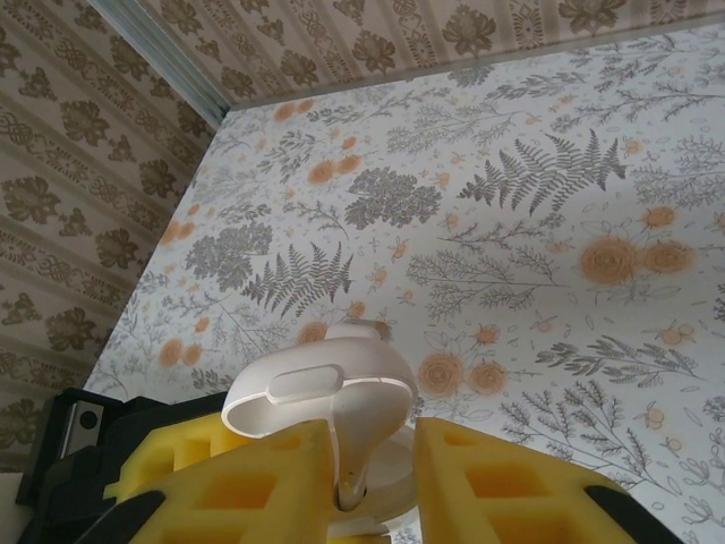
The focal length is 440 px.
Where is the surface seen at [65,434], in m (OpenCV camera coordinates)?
(-0.097, 0.052, 0.140)

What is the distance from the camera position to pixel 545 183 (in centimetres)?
43.5

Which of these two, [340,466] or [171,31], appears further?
[171,31]

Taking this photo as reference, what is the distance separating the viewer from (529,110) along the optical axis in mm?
486

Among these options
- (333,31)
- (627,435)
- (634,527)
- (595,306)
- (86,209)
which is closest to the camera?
(634,527)

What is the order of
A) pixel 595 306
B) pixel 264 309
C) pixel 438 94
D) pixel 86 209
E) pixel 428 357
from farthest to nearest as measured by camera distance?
1. pixel 86 209
2. pixel 438 94
3. pixel 264 309
4. pixel 428 357
5. pixel 595 306

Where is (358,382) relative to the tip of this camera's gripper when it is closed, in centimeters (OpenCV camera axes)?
(-0.3, -1.2, 0.1)

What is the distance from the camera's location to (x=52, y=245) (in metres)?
0.64

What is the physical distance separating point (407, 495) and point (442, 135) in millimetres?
484

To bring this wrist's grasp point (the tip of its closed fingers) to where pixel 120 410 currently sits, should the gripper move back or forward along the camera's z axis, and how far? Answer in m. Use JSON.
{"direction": "forward", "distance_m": 0.066}

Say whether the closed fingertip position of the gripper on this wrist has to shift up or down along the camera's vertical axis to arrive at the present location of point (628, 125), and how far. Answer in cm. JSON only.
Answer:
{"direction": "up", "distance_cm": 17.7}

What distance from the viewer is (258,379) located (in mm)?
98

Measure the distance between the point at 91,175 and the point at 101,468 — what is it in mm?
686

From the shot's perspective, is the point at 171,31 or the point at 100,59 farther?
the point at 171,31

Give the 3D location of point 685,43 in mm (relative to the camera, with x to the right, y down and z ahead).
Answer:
(320, -228, 437)

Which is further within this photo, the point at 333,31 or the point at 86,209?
the point at 86,209

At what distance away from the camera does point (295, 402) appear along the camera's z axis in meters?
0.10

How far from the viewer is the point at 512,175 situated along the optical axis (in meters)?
0.46

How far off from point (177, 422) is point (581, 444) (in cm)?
29.9

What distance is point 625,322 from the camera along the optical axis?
344 millimetres

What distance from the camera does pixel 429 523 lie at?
7.8 centimetres

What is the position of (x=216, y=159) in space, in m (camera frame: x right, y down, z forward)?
(-0.249, -0.188, 0.738)

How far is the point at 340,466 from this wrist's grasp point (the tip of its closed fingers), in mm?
10

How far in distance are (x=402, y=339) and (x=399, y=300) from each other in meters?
0.04

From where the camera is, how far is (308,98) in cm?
69.7

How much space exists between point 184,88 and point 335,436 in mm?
845

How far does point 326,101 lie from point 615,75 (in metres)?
0.39
